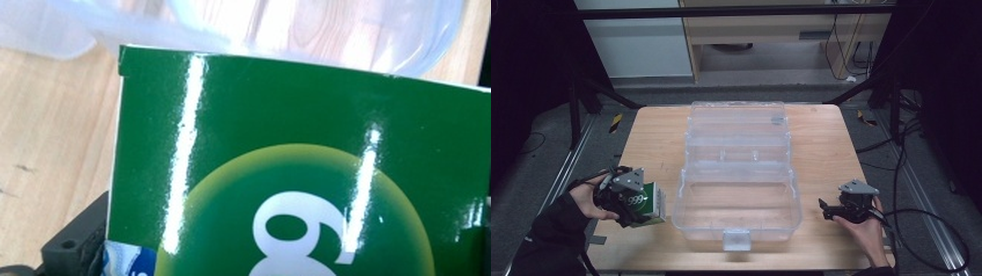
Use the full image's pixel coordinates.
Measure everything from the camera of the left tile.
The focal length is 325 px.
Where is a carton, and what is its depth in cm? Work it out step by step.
Location: (300, 163)
Edges: (110, 201), (482, 233)
Apparent span = √((482 − 110)² + (233 − 201)²) = 373 px
Actual span ≈ 8.0 cm
Distance = focal length × actual span / apparent span = 325 × 8.0 / 373 = 7.0 cm
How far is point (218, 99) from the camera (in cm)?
6.7
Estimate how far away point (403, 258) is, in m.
0.068
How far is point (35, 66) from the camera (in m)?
0.243
